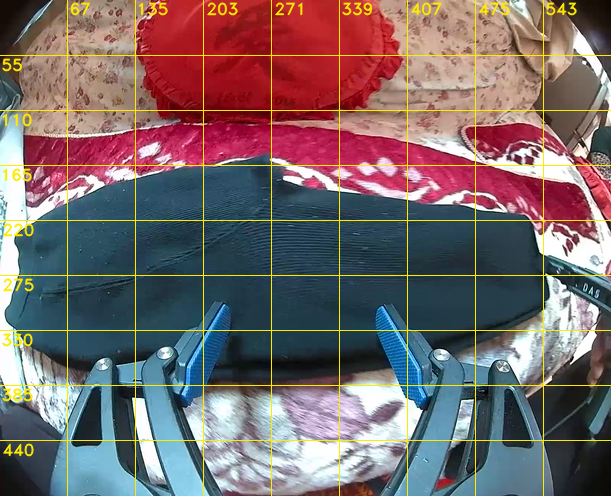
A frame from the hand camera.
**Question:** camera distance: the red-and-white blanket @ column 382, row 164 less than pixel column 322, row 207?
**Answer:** No.

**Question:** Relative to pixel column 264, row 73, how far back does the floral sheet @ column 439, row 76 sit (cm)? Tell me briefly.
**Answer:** The floral sheet @ column 439, row 76 is farther by 9 cm.

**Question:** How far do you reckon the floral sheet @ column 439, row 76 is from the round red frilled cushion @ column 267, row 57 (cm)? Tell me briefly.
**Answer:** Somewhere around 39 cm.

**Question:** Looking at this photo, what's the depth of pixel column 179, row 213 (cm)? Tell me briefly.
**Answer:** About 15 cm from the camera.

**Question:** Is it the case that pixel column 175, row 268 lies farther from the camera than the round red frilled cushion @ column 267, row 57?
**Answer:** No.

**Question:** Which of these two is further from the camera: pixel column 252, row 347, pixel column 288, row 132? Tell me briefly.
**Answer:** It would be pixel column 288, row 132.

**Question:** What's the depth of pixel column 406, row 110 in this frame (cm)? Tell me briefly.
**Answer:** Depth: 39 cm.

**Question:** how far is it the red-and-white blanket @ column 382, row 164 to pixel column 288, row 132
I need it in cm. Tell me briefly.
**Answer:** 11 cm or so.

